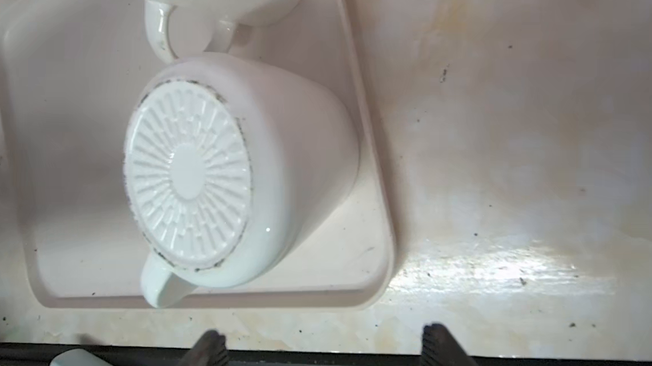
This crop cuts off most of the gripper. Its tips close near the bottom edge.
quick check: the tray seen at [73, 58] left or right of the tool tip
left
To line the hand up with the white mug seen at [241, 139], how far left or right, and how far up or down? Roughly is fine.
3 cm to the left, then 2 cm up
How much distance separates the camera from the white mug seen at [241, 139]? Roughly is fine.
14 cm
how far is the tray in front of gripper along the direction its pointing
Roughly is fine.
27 cm
